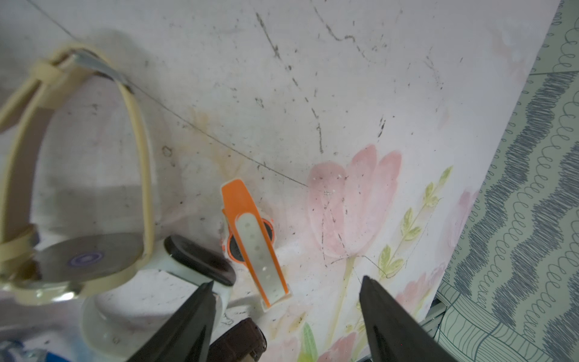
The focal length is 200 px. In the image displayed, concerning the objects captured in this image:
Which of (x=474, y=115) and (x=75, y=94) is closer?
(x=75, y=94)

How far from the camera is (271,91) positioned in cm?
11.0

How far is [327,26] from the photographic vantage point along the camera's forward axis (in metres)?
0.114

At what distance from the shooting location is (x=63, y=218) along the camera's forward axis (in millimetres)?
84

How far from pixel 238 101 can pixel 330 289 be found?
0.574ft

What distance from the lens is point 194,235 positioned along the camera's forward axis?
113 millimetres

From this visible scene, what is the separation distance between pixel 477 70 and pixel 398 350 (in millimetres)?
250

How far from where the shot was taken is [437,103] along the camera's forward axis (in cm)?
18.3

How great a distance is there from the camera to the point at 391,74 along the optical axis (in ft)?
0.482

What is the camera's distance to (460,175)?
25.0cm

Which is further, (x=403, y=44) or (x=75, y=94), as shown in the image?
(x=403, y=44)

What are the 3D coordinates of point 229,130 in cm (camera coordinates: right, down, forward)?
(-3.0, -2.3, 10.5)

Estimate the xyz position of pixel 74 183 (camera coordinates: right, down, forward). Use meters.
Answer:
(-0.086, 0.002, 0.082)

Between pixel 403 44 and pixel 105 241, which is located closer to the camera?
pixel 105 241

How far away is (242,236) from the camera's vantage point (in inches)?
3.56

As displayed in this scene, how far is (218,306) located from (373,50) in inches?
6.89

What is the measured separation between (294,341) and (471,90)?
28.7 centimetres

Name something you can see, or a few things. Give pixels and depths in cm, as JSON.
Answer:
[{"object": "orange-and-white rubber-strap watch", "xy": [254, 238], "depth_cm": 9.2}, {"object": "black oval capsule", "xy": [200, 263], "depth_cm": 10.1}, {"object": "pink flowered table mat", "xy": [313, 93], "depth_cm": 12.2}]
